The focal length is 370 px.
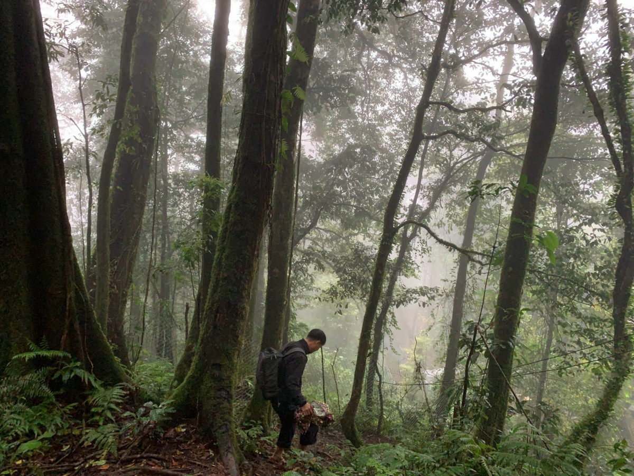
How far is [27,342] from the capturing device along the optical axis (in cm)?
301

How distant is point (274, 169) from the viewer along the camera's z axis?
147 inches

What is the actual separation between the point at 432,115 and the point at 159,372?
41.2 ft

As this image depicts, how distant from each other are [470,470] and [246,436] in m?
2.19

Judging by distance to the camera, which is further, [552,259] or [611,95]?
[611,95]

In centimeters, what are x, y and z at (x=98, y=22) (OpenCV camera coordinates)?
(-448, -440, 747)

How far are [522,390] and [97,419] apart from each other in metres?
20.5

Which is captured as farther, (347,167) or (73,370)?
(347,167)

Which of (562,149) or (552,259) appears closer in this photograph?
(552,259)

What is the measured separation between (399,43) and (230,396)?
1549 cm

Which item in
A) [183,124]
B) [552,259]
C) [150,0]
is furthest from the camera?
[183,124]

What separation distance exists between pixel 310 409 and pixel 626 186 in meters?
5.32

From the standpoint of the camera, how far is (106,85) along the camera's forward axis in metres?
6.52

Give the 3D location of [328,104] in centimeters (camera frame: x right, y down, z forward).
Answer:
(46, -543, 1487)

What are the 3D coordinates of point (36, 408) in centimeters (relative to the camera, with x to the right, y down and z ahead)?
(-223, 136, 291)

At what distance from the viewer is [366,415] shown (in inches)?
357

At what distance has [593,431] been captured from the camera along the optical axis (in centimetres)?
500

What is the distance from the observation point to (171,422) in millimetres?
3234

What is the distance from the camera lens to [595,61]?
30.3ft

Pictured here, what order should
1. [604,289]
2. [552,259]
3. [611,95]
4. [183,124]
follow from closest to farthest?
[552,259], [611,95], [604,289], [183,124]

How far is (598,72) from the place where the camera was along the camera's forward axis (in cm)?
973

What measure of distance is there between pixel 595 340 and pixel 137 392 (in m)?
9.57

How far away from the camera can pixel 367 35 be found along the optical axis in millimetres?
15633
